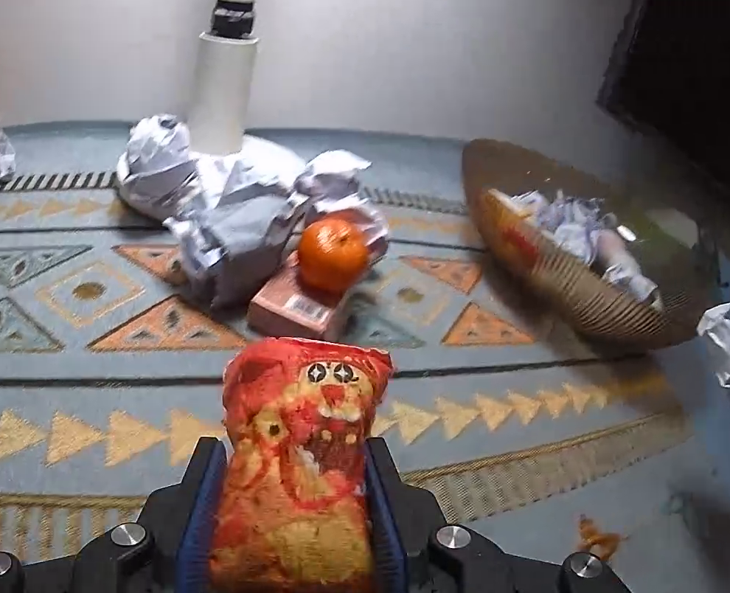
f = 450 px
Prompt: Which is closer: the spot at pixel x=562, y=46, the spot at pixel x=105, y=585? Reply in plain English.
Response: From the camera's viewpoint, the closer of the spot at pixel x=562, y=46 and the spot at pixel x=105, y=585 is the spot at pixel x=105, y=585.

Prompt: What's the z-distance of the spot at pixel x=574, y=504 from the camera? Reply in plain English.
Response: The z-distance from the camera to the spot at pixel x=574, y=504 is 8.2 inches.

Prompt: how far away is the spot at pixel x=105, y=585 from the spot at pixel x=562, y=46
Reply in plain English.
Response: In the real scene, the spot at pixel x=562, y=46 and the spot at pixel x=105, y=585 are separated by 24.0 inches, point to point.

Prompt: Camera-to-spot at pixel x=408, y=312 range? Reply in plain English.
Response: The spot at pixel x=408, y=312 appears at a camera distance of 11.4 inches.

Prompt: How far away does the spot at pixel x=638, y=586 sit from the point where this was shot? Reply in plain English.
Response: The scene depth at the spot at pixel x=638, y=586 is 7.0 inches.

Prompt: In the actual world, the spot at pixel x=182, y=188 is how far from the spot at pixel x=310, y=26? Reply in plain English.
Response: The spot at pixel x=310, y=26 lies at a distance from the spot at pixel x=182, y=188 of about 8.7 inches.

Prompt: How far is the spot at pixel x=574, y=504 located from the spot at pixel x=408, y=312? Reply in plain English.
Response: As the crow flies, the spot at pixel x=574, y=504 to the spot at pixel x=408, y=312 is 6.1 inches.

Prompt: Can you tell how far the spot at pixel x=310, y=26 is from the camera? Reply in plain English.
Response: The distance between the lens and the spot at pixel x=310, y=26 is 14.7 inches.

